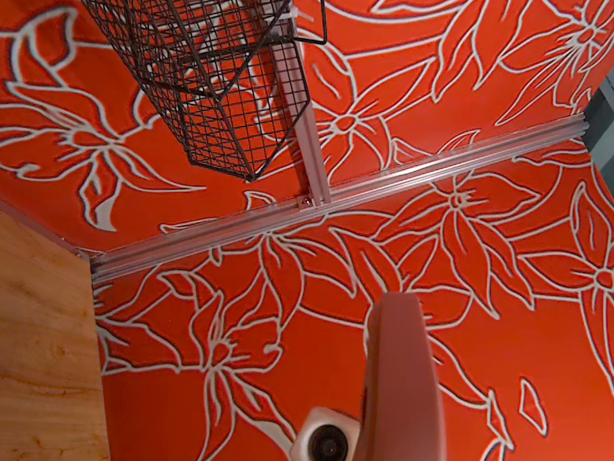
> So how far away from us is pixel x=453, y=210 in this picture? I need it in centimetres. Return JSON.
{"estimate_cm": 83.0}
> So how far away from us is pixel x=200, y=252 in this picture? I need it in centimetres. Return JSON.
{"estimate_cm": 87.5}
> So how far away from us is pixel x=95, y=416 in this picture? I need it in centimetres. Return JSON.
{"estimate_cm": 68.3}
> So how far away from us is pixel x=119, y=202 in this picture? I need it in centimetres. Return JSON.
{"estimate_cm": 75.1}
